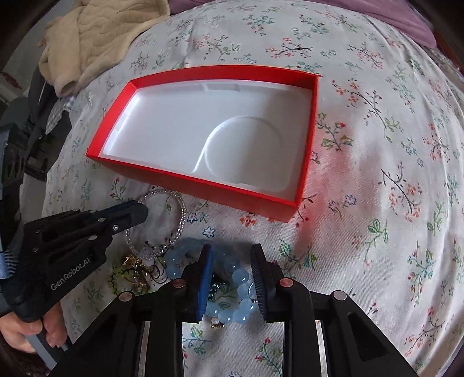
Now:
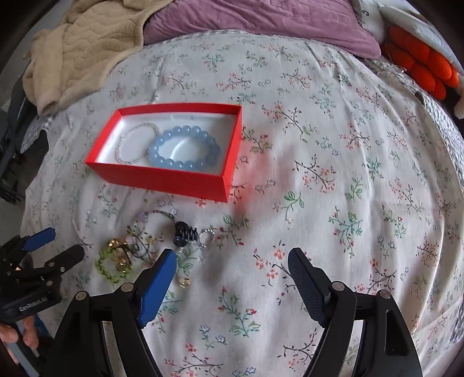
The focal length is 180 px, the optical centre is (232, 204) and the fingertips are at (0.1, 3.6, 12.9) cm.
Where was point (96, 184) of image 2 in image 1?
[108, 175]
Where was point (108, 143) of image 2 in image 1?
[117, 126]
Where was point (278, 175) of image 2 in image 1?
[360, 189]
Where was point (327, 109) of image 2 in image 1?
[407, 99]
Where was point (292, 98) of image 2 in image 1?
[367, 77]
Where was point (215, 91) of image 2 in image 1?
[266, 58]
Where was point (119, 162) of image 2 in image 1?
[134, 157]
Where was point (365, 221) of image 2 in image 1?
[438, 262]
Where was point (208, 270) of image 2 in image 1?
[249, 314]
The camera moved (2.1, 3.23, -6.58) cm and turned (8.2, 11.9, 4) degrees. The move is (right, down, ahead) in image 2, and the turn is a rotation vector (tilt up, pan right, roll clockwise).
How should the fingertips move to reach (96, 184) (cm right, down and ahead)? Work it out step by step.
Same point in image 1: (108, 175)
Lens distortion: too large to triangulate
Depth by eye ≈ 20.6 cm
Right of the camera ≈ -20.0 cm
Down from the camera ≈ -2.9 cm
Offset = (right, down, depth) - fingertips = (-20.0, -2.9, 20.6) - (0.1, 3.6, 12.9) = (-20.1, -6.5, 7.7) cm
Is that point where the fingertips would close? no
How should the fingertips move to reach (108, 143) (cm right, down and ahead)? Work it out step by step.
Same point in image 1: (117, 126)
Lens distortion: too large to triangulate
Depth by eye ≈ 18.8 cm
Right of the camera ≈ -16.8 cm
Down from the camera ≈ -8.2 cm
Offset = (right, down, depth) - fingertips = (-16.8, -8.2, 18.8) - (0.1, 3.6, 12.9) = (-16.9, -11.8, 5.9) cm
Is that point where the fingertips would close? no
